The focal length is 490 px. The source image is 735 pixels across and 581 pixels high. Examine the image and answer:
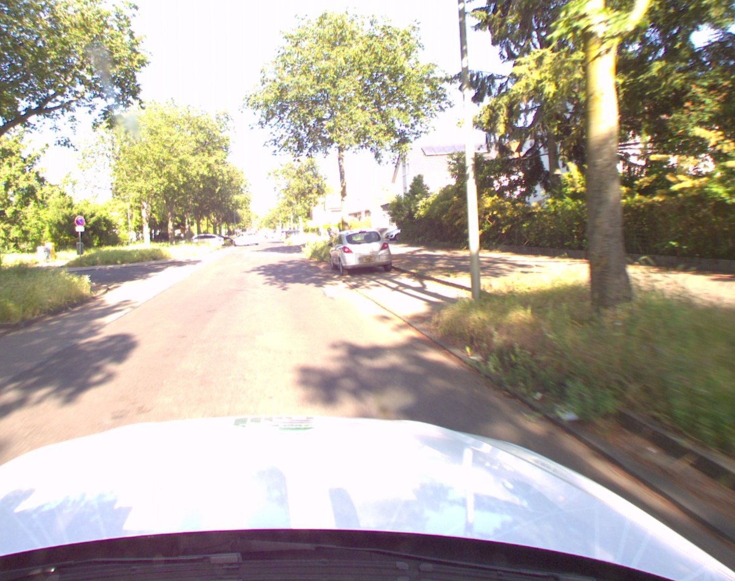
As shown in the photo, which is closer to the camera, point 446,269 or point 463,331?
point 463,331

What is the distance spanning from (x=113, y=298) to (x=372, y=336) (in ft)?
26.8

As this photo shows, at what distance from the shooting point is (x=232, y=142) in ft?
127

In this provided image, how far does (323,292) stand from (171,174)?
20.4 metres

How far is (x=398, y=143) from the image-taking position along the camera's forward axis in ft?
87.2

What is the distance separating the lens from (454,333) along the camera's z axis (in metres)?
7.13

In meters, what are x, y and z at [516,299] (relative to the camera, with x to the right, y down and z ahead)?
(1.93, 0.08, 7.36)

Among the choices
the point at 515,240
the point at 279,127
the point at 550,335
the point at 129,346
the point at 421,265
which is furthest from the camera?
the point at 279,127

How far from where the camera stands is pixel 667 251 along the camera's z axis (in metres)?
15.2

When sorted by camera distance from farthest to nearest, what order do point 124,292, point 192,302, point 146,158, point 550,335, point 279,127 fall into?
point 146,158 > point 279,127 > point 124,292 > point 192,302 > point 550,335

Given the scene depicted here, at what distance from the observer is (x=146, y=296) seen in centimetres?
1203

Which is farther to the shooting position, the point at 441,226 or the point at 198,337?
the point at 441,226

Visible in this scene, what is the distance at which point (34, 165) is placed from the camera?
1170 inches

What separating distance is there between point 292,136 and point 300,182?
28.7 metres

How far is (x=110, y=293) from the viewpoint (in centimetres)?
1322

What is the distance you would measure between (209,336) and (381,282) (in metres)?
7.62

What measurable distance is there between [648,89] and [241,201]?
6009cm

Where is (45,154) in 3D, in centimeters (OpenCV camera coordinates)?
(-2213, -900, 2954)

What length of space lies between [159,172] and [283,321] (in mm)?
23804

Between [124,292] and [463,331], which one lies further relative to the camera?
[124,292]

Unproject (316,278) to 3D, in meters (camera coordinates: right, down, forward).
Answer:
(-1.72, -0.39, 15.90)

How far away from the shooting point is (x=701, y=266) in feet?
40.1

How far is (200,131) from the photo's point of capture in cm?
3797
